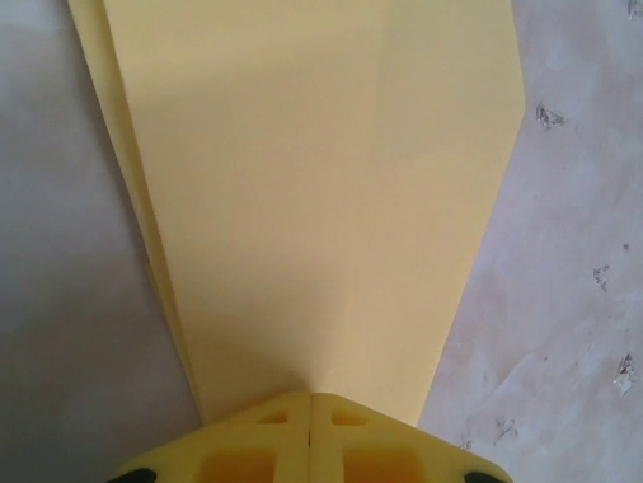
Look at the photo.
Please determine whether the surface at <580, 455> is closer to the camera than the surface at <292, 272>. Answer yes or no. Answer: no
How far does the camera sit from the surface at <106, 235> (cm)? Round it. Reply in plain English. Answer: The depth is 7 centimeters.
How far away does the surface at <473, 212> sit from the point where this was shot (cm)? Round it. Reply in plain English. Answer: 11 centimeters.
Give the depth of the surface at <267, 116> relative to the camera. Answer in cm. Round it. Reply in plain English. Answer: Looks like 8 centimeters.
Kindly provide the distance between the surface at <267, 116> and the surface at <104, 324>. Answer in cm. Round it. Reply in plain English. Answer: The distance is about 4 centimeters.
Looking at this photo, what's the depth of the surface at <104, 324> (cm)? Round it. Reply in plain English. Answer: I'd estimate 7 centimeters.
